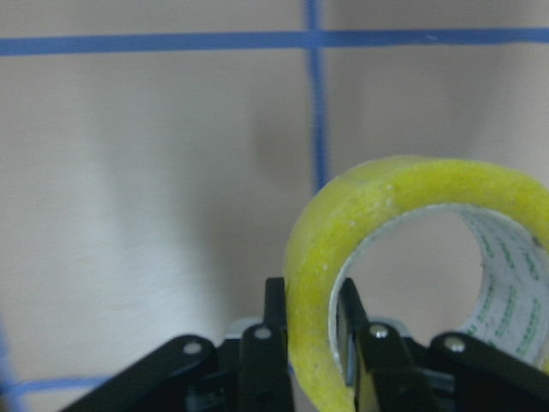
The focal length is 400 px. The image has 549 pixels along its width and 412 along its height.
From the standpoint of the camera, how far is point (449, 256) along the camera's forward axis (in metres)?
0.303

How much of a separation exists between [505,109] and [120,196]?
0.891 feet

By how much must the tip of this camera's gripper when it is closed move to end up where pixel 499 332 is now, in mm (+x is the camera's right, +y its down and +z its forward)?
(82, 16, 13)

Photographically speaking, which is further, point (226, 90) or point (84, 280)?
point (84, 280)

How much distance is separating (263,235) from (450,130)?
150mm

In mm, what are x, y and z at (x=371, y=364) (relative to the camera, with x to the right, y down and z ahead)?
(21, 38, 96)

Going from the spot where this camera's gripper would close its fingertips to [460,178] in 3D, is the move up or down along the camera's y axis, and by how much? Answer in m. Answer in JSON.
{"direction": "up", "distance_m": 0.047}

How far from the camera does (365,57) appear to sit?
26.1cm

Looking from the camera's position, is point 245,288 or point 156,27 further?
point 245,288

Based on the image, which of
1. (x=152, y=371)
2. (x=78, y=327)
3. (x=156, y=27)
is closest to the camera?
(x=152, y=371)

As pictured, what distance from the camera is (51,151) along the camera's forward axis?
262 mm

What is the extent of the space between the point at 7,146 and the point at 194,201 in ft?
0.407

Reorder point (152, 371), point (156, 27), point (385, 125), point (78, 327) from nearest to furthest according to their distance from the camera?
point (152, 371), point (156, 27), point (385, 125), point (78, 327)

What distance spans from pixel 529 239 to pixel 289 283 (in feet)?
0.297

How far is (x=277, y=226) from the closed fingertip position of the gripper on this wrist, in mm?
130

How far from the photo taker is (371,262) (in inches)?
11.79

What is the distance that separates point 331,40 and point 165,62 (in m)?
0.106

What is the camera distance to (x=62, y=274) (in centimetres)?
28.4

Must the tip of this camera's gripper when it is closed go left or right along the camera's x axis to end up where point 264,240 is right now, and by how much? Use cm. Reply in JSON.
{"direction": "left", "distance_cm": 2.4}

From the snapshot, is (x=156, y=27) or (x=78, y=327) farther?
(x=78, y=327)

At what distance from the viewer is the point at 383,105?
0.270 m

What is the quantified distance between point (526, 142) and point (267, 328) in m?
0.258

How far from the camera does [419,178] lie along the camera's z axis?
5.21 inches

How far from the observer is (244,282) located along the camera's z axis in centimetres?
29.6

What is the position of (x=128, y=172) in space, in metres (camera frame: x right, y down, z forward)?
(-0.103, -0.022, 0.269)

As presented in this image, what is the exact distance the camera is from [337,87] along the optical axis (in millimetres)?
265

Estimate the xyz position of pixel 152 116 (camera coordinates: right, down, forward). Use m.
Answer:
(-0.084, -0.057, 0.261)
